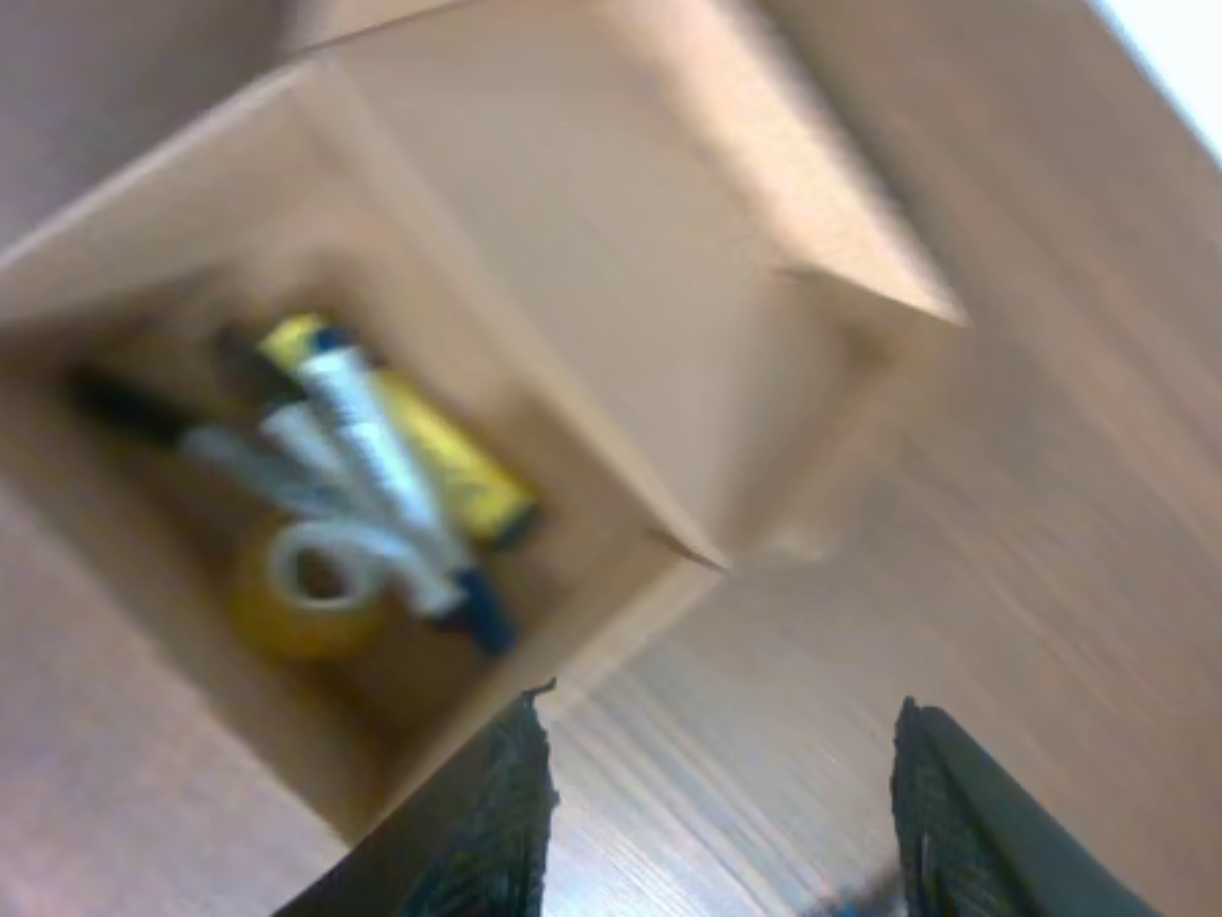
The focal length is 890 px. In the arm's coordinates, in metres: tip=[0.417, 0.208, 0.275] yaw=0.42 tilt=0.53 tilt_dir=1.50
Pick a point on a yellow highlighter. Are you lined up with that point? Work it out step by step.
Yellow highlighter: at (495, 506)
Going straight down, the gripper lands at: (548, 530)
Offset right in the picture ~ -0.022 m
Offset up in the picture ~ 0.011 m
Picture right, in the arm's axes = (cos(yaw), sin(yaw)) = (cos(0.42), sin(0.42)) = (0.913, 0.408)
Picture up, in the arm's axes = (-sin(yaw), cos(yaw)) = (-0.408, 0.913)
Move = offset right * picture right + offset up * picture up = -0.022 * (0.913, 0.408) + 0.011 * (-0.408, 0.913) = (-0.025, 0.001) m
New position = tip + move = (0.417, 0.208) + (-0.025, 0.001) = (0.392, 0.209) m
Length of the move = sqrt((-0.025)**2 + 0.001**2) = 0.025 m
Lined up (within 0.02 m)? 0.025 >= 0.02, so no
